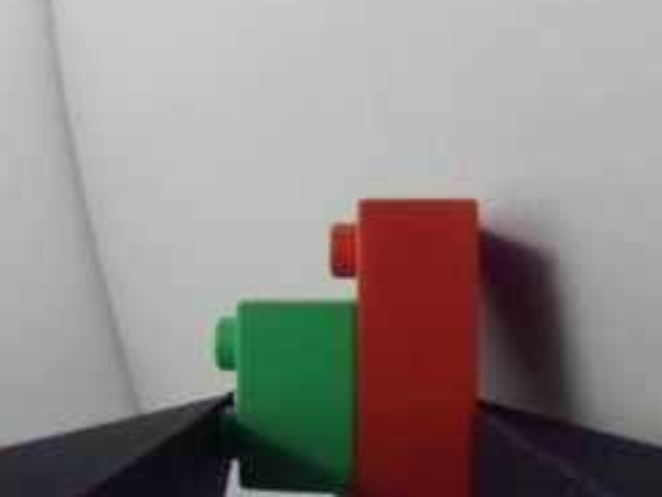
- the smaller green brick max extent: 1 inch
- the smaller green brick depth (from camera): 4 inches
